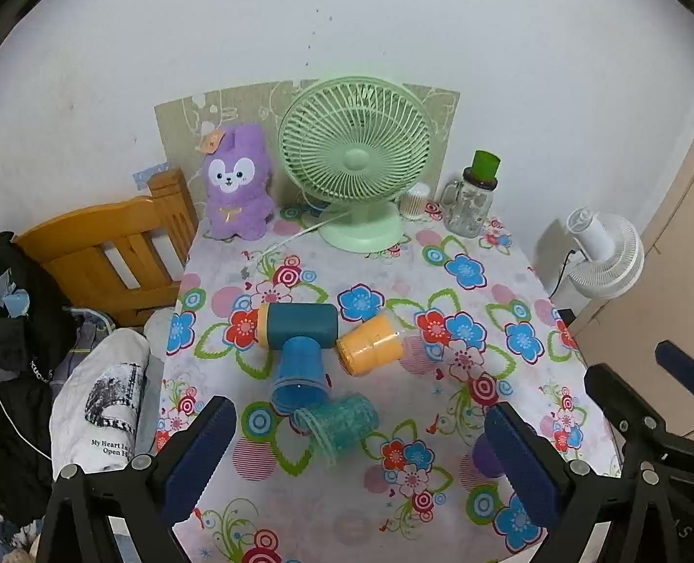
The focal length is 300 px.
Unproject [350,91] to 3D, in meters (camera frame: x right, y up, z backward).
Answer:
(0.002, 0.234, -0.315)

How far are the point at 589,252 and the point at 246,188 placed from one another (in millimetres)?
891

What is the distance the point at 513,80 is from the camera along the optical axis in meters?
0.464

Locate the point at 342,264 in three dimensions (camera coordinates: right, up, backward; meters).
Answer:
(-0.007, 0.030, -0.540)

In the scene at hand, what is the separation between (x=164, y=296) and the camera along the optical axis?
28.35 inches

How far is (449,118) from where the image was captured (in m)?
0.543

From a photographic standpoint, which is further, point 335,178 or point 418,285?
point 418,285

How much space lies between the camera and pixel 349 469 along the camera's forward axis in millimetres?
313

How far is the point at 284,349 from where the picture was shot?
37.5 cm

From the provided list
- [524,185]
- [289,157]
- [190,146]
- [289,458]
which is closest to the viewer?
[289,458]

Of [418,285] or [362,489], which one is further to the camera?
[418,285]

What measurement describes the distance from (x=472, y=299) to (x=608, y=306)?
3.834ft

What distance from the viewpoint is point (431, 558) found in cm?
23.0

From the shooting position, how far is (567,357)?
16.56 inches

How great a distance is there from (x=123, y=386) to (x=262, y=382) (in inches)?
13.62

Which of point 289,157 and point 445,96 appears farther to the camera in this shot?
point 445,96

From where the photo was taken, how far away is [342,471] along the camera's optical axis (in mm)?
312

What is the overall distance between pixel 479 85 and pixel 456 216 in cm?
30.1

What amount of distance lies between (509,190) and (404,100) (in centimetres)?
52.3

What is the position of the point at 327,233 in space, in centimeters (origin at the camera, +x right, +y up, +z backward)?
(-3.9, 9.4, -58.0)

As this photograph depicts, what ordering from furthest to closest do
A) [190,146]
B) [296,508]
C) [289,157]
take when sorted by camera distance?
1. [190,146]
2. [289,157]
3. [296,508]

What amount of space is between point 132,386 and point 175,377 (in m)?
0.209

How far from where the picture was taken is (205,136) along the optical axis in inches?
19.52
